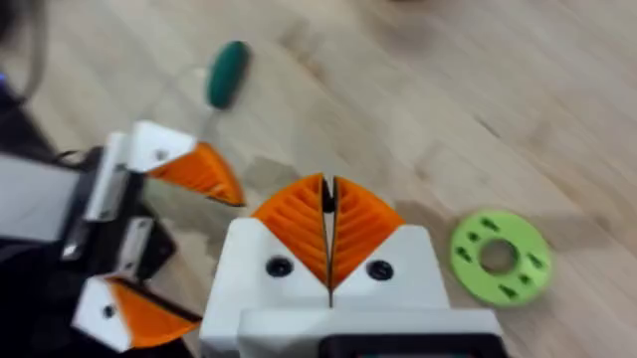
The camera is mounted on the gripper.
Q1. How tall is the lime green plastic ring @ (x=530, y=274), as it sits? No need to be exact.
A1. 2 cm

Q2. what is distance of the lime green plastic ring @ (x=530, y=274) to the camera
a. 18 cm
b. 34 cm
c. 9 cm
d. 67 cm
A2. b

